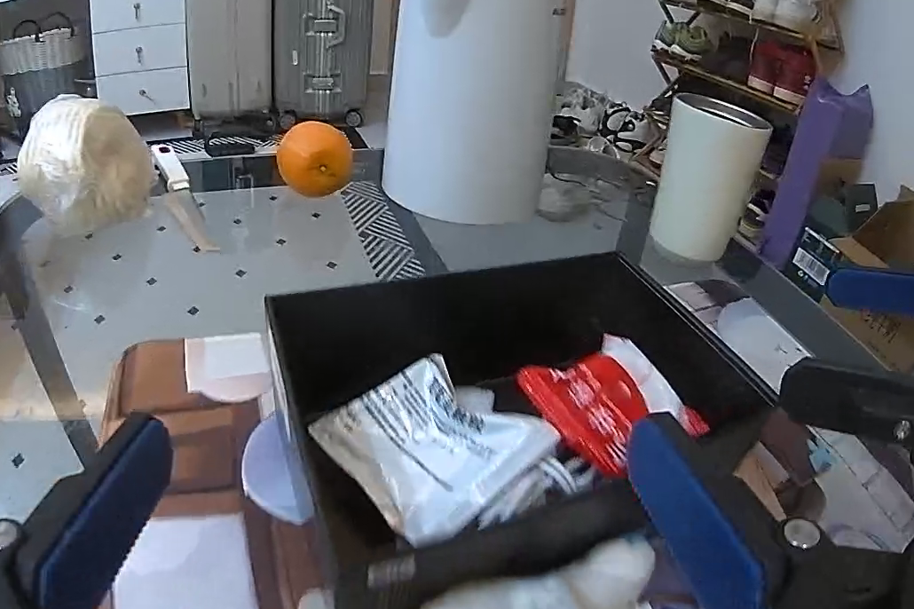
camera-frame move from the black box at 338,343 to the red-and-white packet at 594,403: 10.1cm right, 2.0cm down and 3.1cm back
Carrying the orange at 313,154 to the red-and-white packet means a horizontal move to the right in the frame.
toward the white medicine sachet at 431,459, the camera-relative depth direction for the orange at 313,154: closer
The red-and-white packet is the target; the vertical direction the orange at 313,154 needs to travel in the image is down.
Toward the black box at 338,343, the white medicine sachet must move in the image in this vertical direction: up.
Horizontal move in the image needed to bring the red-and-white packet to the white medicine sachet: left.
